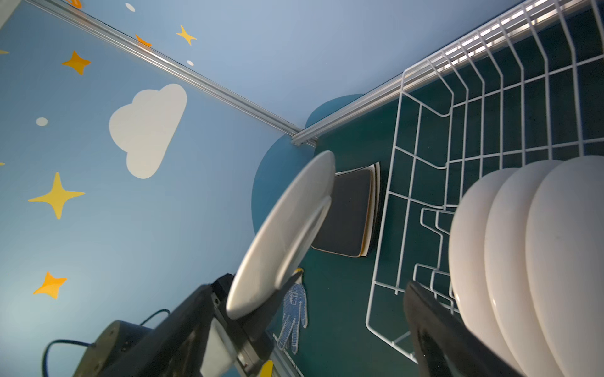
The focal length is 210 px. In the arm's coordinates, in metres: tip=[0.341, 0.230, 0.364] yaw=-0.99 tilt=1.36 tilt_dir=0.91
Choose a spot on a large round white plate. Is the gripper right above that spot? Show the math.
Large round white plate: pixel (550, 231)
Where the gripper would land: (487, 325)
Error right in the image ≈ 0.072 m
Error up in the image ≈ 0.046 m
Image right, in the arm's axes = (cos(yaw), sin(yaw)) = (cos(-0.99), sin(-0.99)) = (0.549, -0.836)
Image up, in the arm's axes = (-sin(yaw), cos(yaw)) = (0.836, 0.549)
Move = error right * image right + error up * image up = 0.072 * (0.549, -0.836) + 0.046 * (0.836, 0.549) = (0.078, -0.035) m
New position = tip + move = (0.341, 0.230) + (0.078, -0.035) = (0.419, 0.195) m
Distance to move = sqrt(0.078^2 + (-0.035)^2) = 0.085 m
Lined up (within 0.02 m)? 0.085 >= 0.02, so no
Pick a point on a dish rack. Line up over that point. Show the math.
Dish rack: pixel (447, 155)
Where the gripper would land: (487, 325)
Error right in the image ≈ 0.010 m (as if seen from straight overhead; perspective puts the point's pixel left of the landing spot)
Error up in the image ≈ 0.264 m
Image right, in the arm's axes = (cos(yaw), sin(yaw)) = (cos(-0.99), sin(-0.99)) = (0.549, -0.836)
Image up, in the arm's axes = (-sin(yaw), cos(yaw)) = (0.836, 0.549)
Move = error right * image right + error up * image up = 0.010 * (0.549, -0.836) + 0.264 * (0.836, 0.549) = (0.226, 0.137) m
New position = tip + move = (0.341, 0.230) + (0.226, 0.137) = (0.567, 0.367) m
Distance to move = sqrt(0.226^2 + 0.137^2) = 0.264 m
Lined up before the move (within 0.02 m)? 0.264 >= 0.02, so no
